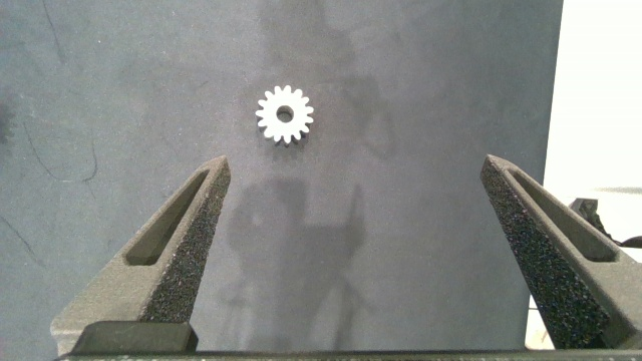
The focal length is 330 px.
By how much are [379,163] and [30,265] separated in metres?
0.325

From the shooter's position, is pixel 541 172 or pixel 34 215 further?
pixel 541 172

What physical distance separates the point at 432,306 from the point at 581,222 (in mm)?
287

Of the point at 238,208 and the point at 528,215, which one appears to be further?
the point at 238,208

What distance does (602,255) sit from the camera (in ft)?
0.266

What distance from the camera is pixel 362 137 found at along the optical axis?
32.7 centimetres

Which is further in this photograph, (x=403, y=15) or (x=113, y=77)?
(x=403, y=15)

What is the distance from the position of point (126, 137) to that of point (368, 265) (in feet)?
0.842

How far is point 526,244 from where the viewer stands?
9.6cm

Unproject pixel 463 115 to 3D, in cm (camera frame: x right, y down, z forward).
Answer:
(14.7, -7.0, 34.6)

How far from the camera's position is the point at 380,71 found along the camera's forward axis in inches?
12.93

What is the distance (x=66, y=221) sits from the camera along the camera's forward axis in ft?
0.923

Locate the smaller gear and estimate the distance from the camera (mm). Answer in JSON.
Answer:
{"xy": [285, 114], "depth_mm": 311}

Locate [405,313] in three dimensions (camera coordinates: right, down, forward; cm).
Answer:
(8.4, 13.9, 34.0)

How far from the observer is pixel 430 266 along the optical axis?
0.343 metres

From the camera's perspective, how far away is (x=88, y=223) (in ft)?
0.933

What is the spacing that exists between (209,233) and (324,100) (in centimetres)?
23.6

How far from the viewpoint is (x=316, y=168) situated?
31.9 cm
